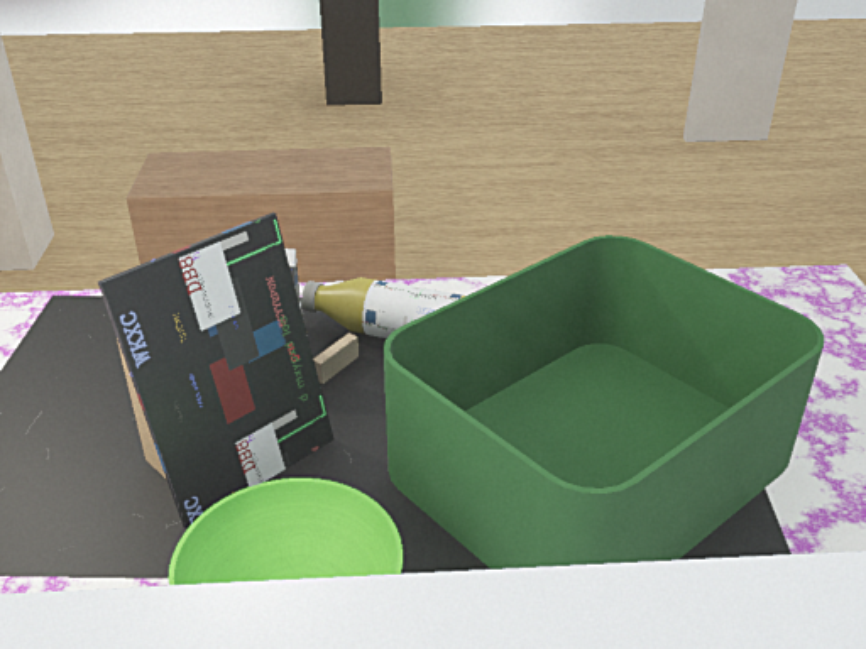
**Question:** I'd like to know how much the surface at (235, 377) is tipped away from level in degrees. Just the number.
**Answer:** 76

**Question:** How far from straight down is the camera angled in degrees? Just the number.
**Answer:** 56

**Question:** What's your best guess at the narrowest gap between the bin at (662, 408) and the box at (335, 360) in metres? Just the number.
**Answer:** 0.113

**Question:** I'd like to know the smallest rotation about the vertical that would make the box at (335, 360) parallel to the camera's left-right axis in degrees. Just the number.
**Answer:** 55

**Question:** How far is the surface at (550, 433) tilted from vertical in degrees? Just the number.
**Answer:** 90

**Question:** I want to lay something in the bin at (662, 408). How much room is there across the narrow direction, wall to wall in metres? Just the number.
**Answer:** 0.217

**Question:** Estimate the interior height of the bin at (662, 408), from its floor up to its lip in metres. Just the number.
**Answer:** 0.116

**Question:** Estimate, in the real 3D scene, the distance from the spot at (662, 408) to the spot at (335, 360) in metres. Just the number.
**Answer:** 0.296

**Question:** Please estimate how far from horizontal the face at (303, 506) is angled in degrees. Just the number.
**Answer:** 57

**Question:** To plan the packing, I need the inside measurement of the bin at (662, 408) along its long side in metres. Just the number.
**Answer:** 0.275

